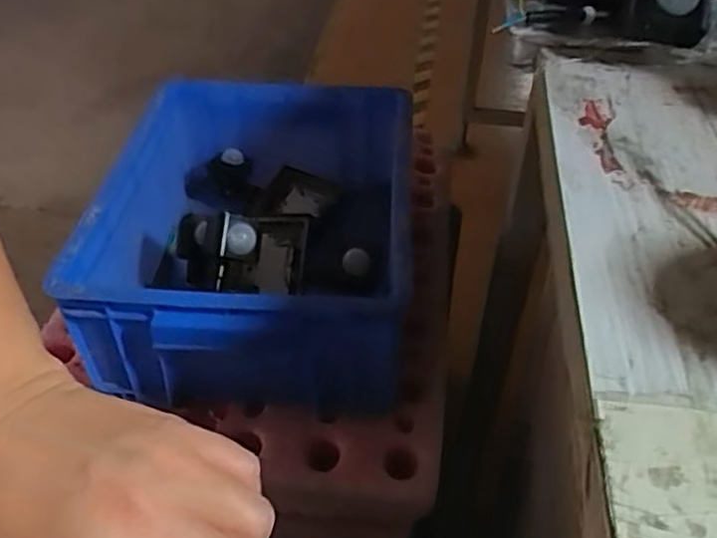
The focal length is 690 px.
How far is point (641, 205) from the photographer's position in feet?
0.97

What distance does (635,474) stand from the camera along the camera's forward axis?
0.19 m

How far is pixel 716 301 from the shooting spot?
0.25 m

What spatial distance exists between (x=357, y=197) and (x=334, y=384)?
0.29m

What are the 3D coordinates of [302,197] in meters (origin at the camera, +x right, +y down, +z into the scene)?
(-0.063, -0.079, 0.765)

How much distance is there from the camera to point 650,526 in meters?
0.18

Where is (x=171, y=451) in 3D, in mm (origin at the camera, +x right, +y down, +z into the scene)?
(-66, 65, 242)

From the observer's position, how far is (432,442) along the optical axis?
0.54 meters

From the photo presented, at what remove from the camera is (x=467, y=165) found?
182.3 cm

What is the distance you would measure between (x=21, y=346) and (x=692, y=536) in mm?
231

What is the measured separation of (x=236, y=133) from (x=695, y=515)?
654 mm

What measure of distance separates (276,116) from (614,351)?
0.58 metres

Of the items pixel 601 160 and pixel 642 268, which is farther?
pixel 601 160

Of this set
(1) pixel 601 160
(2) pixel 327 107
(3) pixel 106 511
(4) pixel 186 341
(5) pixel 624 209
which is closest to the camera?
(3) pixel 106 511

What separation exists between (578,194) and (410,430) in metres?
0.30

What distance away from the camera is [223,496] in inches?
9.78

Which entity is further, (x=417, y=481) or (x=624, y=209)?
(x=417, y=481)

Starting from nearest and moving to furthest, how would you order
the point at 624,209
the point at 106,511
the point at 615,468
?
1. the point at 615,468
2. the point at 106,511
3. the point at 624,209

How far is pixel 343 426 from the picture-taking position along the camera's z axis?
54.8 cm

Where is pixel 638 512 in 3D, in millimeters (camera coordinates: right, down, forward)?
(75, 65, 181)

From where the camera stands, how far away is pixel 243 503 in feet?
0.82

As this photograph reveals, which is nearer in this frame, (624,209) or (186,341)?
(624,209)

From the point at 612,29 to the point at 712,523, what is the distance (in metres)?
0.32
